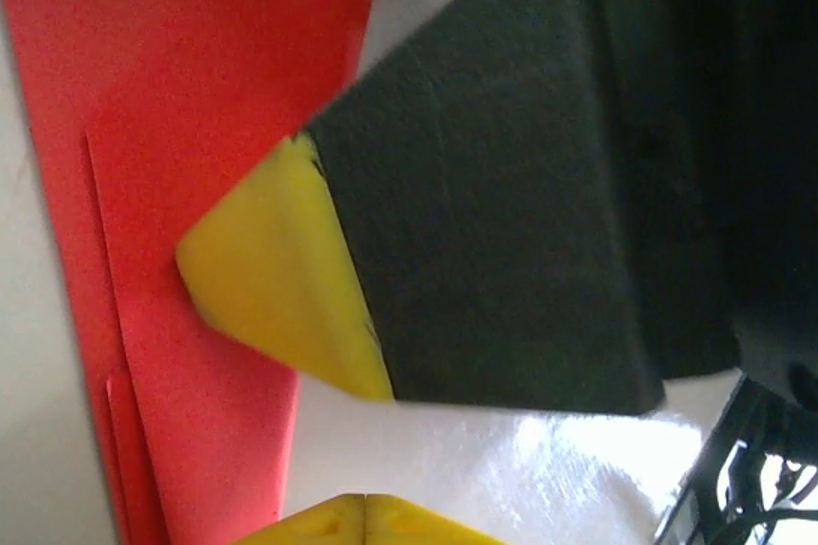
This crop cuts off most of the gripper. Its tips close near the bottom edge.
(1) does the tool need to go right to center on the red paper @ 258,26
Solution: no
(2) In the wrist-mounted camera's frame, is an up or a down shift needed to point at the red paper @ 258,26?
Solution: up
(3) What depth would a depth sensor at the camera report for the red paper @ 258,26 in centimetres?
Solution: around 10.7 centimeters
